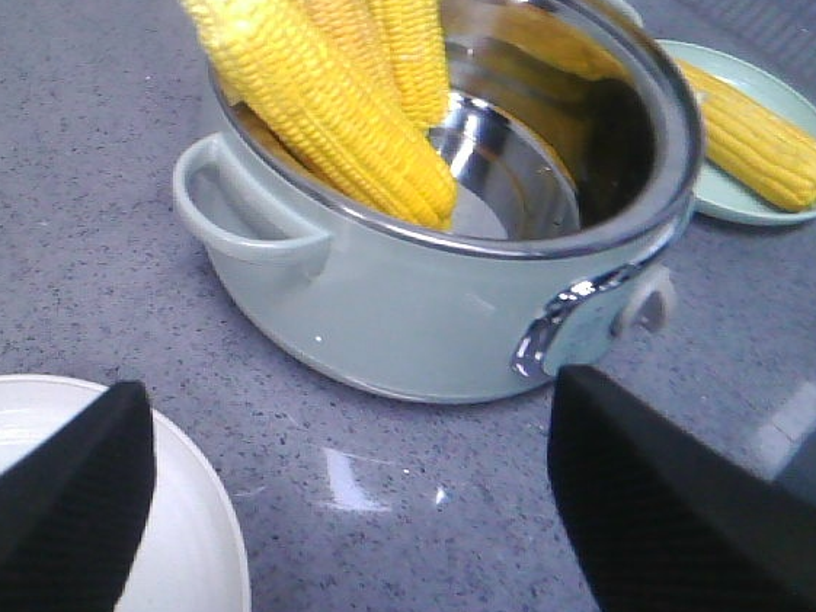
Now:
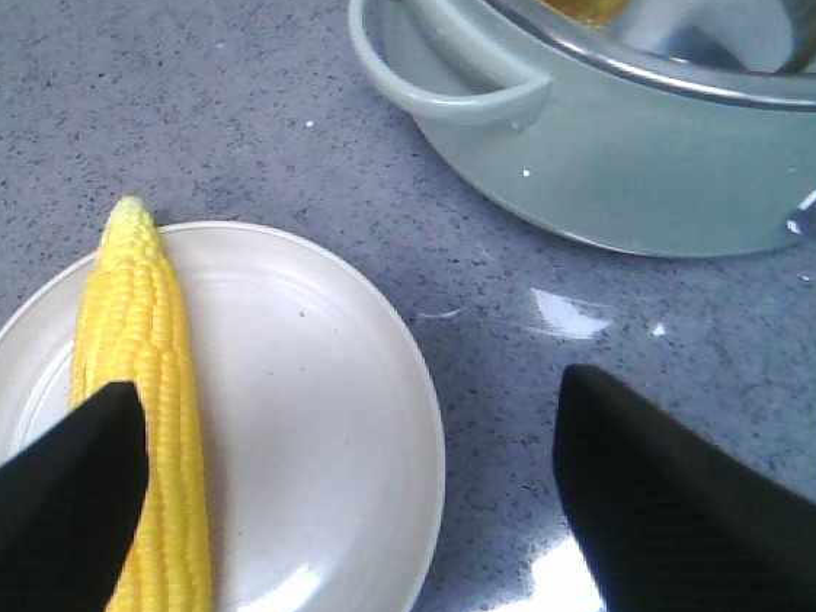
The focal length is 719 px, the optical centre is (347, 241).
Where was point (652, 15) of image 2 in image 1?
hidden
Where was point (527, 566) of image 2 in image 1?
out of view
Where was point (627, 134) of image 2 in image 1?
[392, 281]
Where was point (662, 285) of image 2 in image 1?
[434, 433]
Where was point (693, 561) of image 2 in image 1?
on the gripper
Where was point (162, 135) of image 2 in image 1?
out of view
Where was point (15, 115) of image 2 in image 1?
out of view
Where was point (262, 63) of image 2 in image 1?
[85, 239]
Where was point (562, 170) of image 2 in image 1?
[347, 317]
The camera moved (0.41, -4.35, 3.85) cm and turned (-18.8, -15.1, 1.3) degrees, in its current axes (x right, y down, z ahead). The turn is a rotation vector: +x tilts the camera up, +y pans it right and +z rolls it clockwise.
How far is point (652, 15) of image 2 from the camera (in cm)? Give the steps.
In image 1: hidden, so can't triangulate
Depth by eye ~ 33.6 cm
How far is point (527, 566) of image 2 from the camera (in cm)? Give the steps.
In image 1: out of view, so can't triangulate
Depth by eye ~ 28.2 cm
